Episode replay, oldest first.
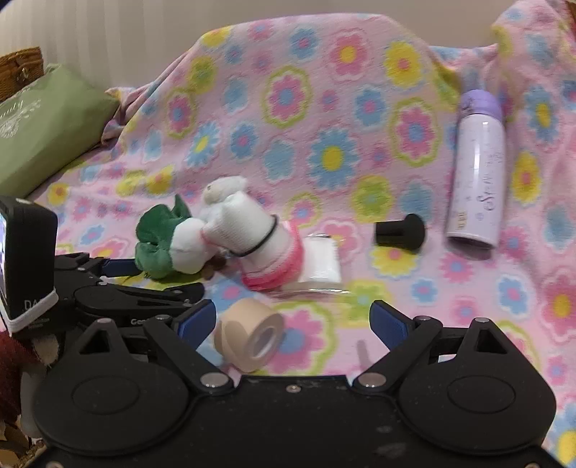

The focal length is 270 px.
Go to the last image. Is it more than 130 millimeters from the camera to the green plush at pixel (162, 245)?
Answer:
Yes.
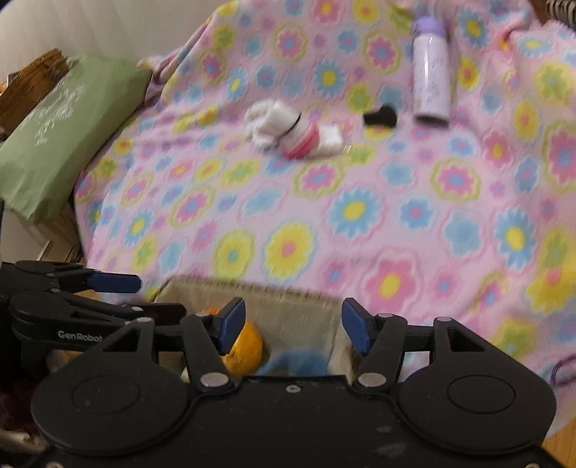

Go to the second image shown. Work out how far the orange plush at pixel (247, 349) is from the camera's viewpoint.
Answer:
Approximately 260 millimeters.
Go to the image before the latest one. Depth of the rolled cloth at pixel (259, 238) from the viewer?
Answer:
Approximately 198 millimeters.
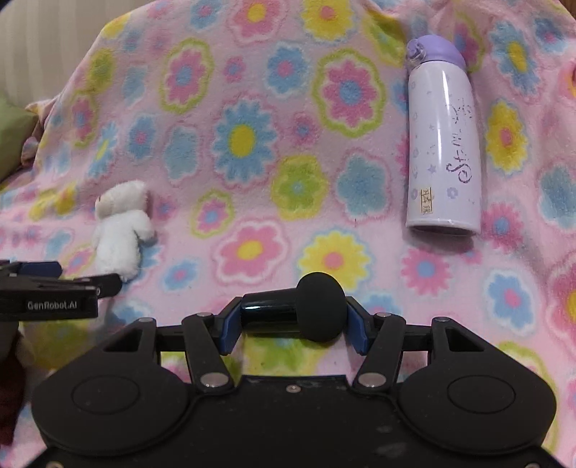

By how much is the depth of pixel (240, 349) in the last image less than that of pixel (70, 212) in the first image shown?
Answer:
188 millimeters.
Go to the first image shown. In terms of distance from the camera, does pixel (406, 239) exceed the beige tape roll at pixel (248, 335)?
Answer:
Yes.
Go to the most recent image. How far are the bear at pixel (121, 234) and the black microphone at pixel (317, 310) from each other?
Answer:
Approximately 188 millimeters.
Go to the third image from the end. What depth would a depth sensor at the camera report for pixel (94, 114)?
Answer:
Approximately 377 millimeters.
